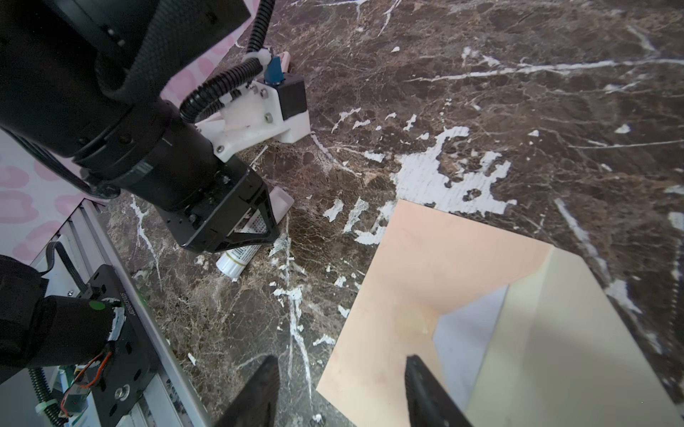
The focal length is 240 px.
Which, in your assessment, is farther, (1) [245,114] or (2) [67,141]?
(1) [245,114]

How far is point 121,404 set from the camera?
234mm

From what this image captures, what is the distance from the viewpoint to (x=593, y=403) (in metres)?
0.130

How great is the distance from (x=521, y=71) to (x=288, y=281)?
0.944ft

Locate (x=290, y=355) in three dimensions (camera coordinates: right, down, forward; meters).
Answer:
(-0.042, 0.112, 0.203)

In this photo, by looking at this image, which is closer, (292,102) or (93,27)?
(93,27)

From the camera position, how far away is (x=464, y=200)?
19.8 cm

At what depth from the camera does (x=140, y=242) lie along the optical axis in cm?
34.5

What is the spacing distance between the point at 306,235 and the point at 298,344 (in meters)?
0.092

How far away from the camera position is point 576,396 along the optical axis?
0.134 meters

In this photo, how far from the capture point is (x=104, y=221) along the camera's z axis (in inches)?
15.98

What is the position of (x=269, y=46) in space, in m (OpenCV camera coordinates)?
(-0.127, -0.283, 0.430)

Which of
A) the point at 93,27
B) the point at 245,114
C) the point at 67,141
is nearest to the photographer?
the point at 93,27

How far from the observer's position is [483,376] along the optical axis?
0.494 feet

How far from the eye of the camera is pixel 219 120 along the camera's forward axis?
18.2 cm

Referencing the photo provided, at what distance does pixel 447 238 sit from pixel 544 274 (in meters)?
0.062

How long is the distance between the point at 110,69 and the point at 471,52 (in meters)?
0.301
